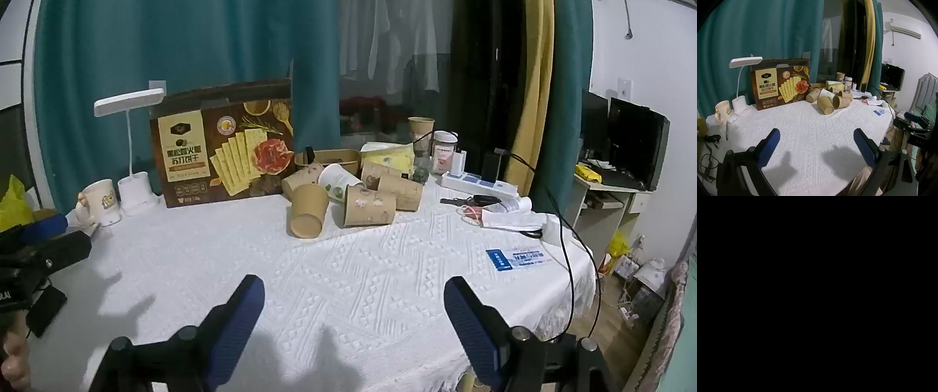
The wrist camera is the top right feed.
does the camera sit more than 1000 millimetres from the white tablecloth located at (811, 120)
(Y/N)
N

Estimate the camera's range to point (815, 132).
343 millimetres

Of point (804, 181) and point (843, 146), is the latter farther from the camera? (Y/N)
Y

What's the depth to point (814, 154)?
253 millimetres

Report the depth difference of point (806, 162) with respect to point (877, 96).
-854 millimetres

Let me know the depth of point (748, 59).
249 millimetres

